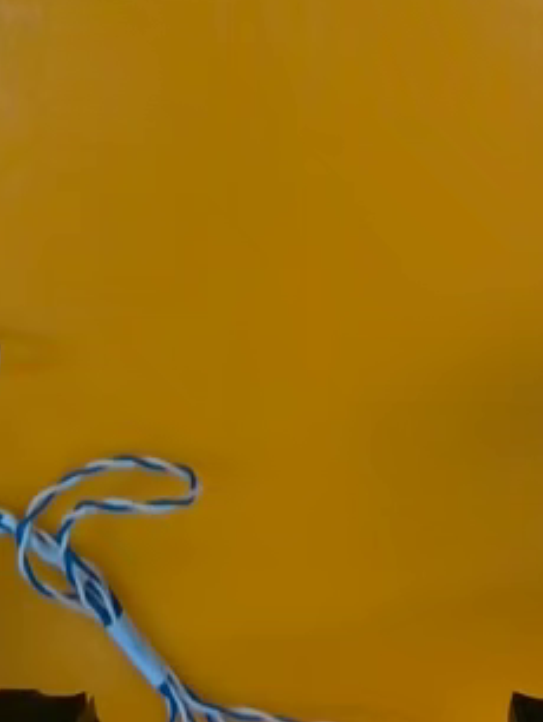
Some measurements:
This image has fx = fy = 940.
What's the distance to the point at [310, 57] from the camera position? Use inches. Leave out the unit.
7.0
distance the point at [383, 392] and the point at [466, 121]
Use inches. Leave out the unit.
2.4
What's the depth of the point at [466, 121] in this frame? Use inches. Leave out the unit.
7.2
